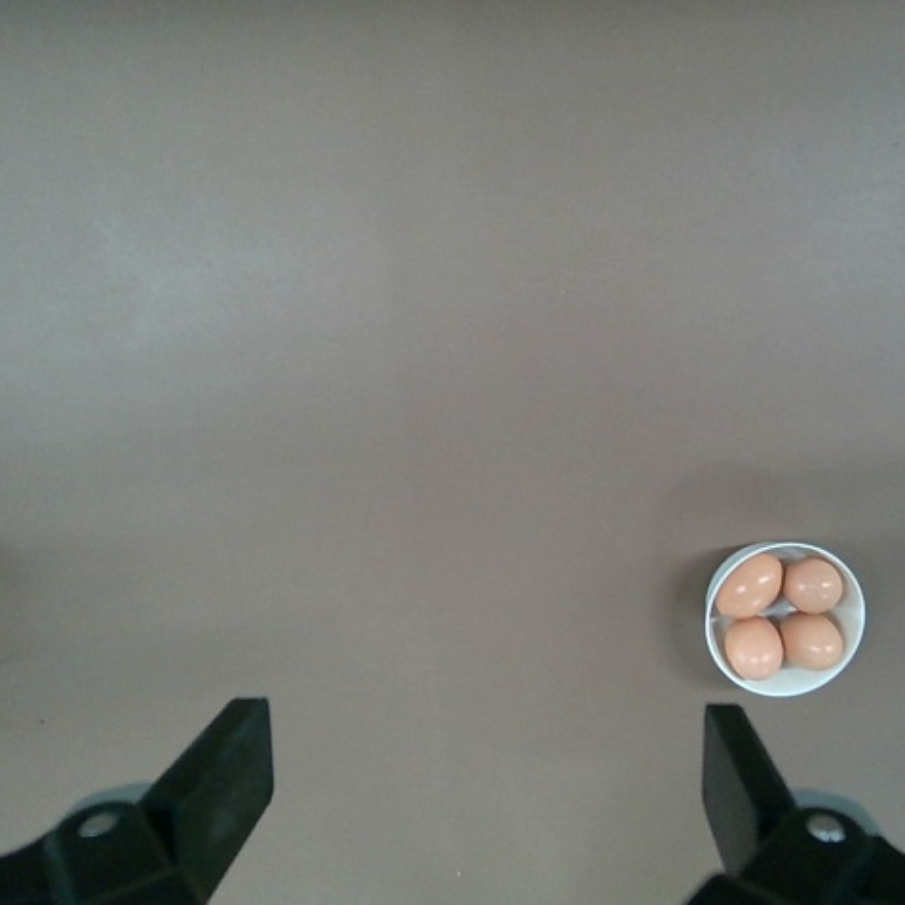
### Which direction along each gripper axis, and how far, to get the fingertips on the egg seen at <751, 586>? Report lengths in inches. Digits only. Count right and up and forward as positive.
(+7, -3, +14)

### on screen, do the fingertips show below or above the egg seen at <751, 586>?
below

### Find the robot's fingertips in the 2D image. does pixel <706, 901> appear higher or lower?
lower

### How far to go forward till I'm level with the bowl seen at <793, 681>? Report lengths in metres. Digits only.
0.37

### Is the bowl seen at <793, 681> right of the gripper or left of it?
right

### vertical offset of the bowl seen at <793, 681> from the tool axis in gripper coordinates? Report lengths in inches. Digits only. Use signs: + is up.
-6

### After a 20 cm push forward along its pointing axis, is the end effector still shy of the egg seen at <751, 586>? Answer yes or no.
yes

